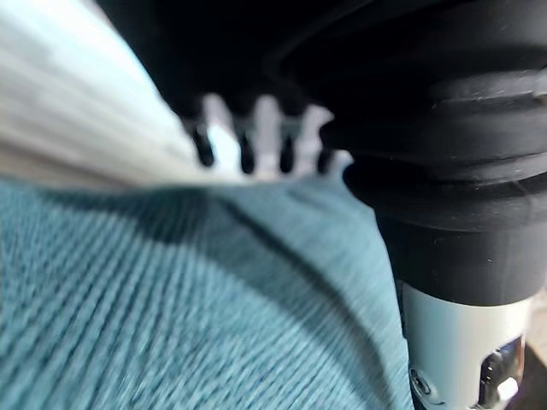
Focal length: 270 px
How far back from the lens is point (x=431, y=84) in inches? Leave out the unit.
2.2
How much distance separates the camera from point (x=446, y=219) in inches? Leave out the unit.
2.6
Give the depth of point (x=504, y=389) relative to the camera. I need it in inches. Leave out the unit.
3.8
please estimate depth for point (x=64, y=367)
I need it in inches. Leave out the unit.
3.1
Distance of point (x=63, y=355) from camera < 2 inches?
No
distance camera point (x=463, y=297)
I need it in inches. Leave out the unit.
3.4
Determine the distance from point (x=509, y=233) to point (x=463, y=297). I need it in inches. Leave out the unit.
1.0
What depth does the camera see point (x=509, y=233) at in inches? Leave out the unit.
2.8
